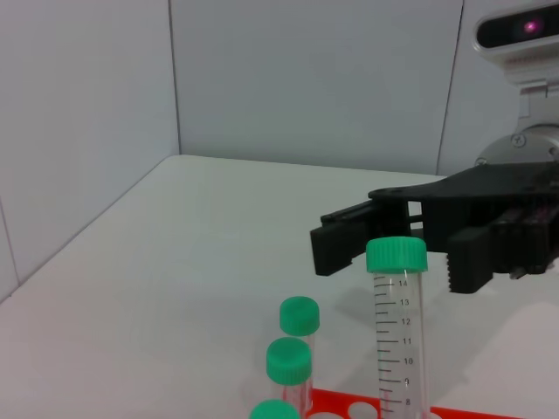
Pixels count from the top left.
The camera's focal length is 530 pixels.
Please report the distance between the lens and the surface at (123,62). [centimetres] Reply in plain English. The surface at (123,62) lies at roughly 64.1 centimetres from the camera.
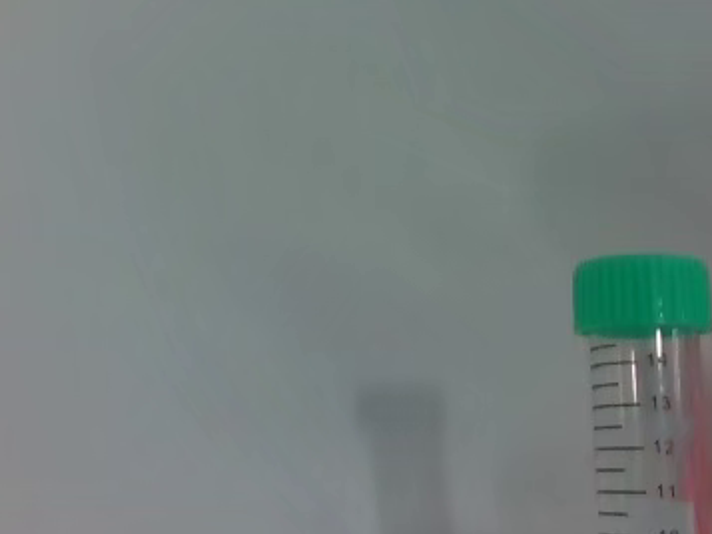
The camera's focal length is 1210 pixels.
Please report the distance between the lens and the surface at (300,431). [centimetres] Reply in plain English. The surface at (300,431) lies at roughly 27.9 centimetres from the camera.
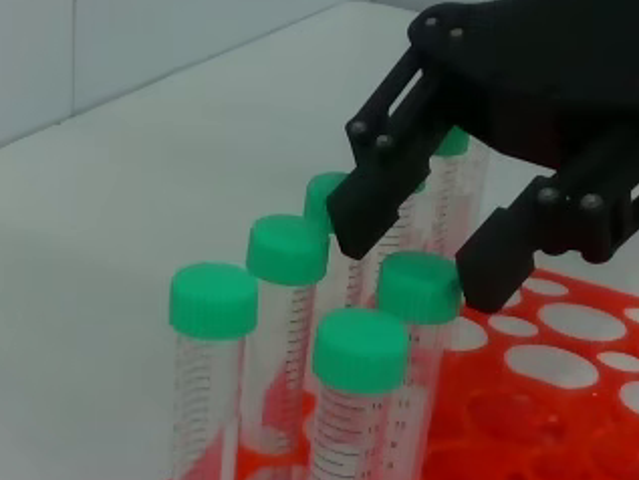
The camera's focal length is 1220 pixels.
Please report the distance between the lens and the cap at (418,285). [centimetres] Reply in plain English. The cap at (418,285) lies at roughly 30.4 centimetres from the camera.
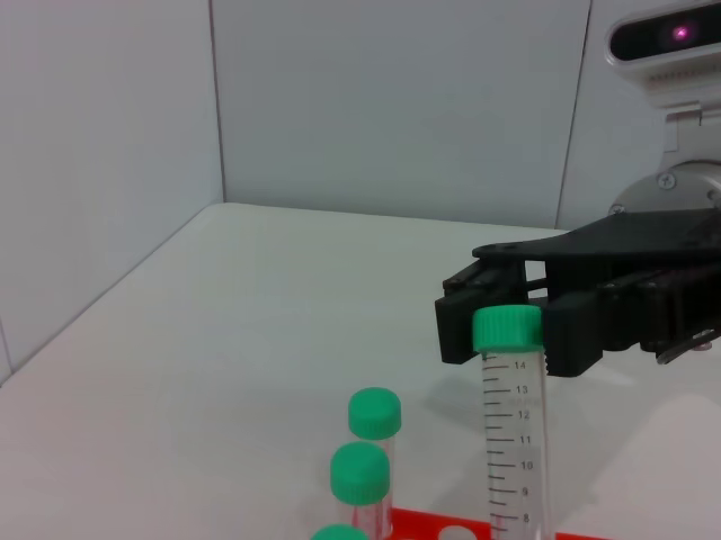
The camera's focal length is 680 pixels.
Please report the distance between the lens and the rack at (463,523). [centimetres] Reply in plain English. The rack at (463,523) lies at roughly 30.5 centimetres from the camera.
